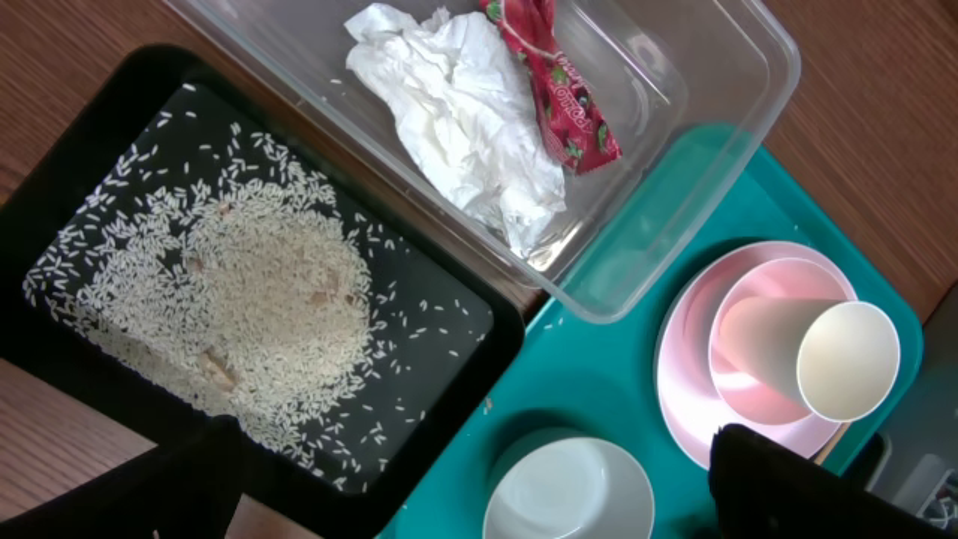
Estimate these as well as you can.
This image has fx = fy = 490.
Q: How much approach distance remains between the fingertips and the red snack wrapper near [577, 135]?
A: 22.3 centimeters
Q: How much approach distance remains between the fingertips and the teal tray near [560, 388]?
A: 21.4 centimeters
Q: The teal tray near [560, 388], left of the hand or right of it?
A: Right
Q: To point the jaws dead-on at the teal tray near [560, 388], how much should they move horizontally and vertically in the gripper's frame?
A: Right: 5.9 centimeters / down: 16.4 centimeters
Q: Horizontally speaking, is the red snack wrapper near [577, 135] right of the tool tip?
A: Yes
